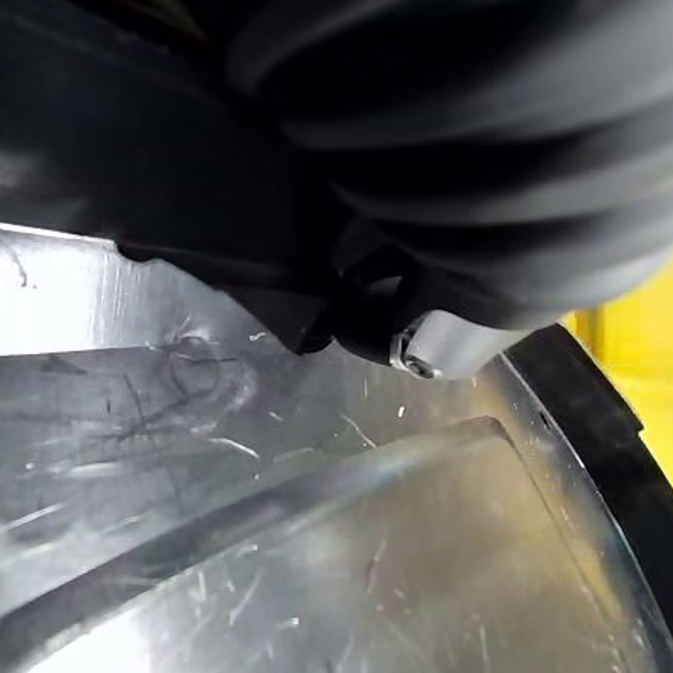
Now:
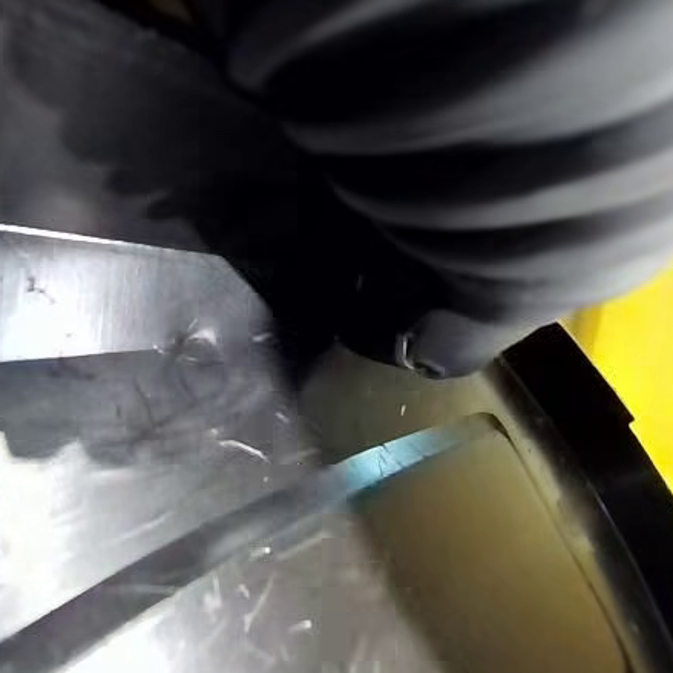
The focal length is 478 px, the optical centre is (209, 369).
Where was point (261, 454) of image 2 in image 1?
moved
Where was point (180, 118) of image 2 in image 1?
moved
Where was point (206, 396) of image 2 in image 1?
moved
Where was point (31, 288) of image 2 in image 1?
moved
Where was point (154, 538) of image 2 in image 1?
moved
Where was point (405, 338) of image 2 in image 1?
on the gripper
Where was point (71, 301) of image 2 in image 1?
moved
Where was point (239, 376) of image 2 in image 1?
moved
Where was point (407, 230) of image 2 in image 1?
on the gripper
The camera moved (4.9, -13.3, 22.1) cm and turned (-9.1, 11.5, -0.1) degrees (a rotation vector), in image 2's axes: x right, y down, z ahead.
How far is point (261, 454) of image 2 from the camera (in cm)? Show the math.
Match in image 1: it moved, so can't triangulate
Estimated depth ≈ 9.3 cm
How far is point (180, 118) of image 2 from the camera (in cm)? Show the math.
Match in image 1: it moved, so can't triangulate
Estimated depth ≈ 7.8 cm
